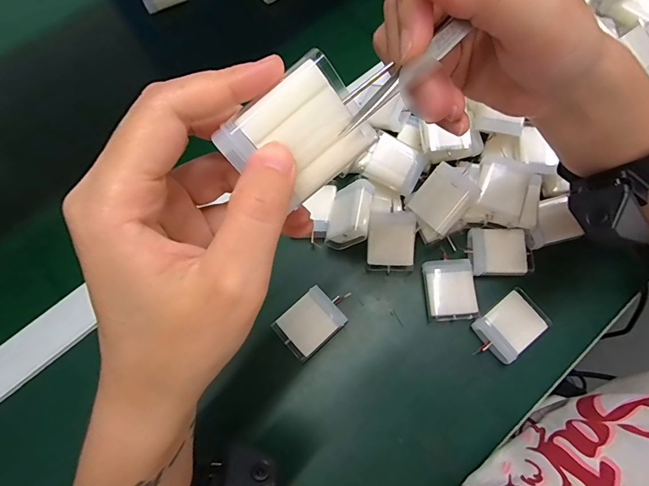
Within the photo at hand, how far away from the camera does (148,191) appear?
13.0 centimetres

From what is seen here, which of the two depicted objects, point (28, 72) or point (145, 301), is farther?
point (28, 72)

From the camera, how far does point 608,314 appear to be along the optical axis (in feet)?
1.045

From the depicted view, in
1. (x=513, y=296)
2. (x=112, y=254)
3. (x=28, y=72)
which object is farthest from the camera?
(x=28, y=72)

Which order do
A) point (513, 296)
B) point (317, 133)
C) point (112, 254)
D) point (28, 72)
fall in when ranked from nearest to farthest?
point (112, 254) < point (317, 133) < point (513, 296) < point (28, 72)

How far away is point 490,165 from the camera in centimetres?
30.9

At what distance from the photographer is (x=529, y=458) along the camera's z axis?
26.3cm

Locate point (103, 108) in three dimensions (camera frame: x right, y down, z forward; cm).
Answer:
(-69.0, -42.3, 127.3)

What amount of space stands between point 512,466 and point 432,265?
0.527 feet

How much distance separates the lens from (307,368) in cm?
32.6

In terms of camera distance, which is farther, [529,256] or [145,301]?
[529,256]

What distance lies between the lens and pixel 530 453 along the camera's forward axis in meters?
0.264

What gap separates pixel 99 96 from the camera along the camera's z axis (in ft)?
4.119

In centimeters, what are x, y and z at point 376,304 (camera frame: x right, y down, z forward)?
(4.7, 5.4, 34.0)

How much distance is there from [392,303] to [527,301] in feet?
0.372

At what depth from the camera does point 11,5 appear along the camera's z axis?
3.488ft

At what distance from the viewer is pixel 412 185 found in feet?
1.113

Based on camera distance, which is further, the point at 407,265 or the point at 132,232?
the point at 407,265

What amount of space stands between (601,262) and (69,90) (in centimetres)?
143.8

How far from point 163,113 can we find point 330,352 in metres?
0.251

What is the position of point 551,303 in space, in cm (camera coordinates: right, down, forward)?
(20.2, 5.4, 33.0)

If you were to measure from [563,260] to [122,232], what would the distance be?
0.347 metres

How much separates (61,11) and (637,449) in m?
1.483
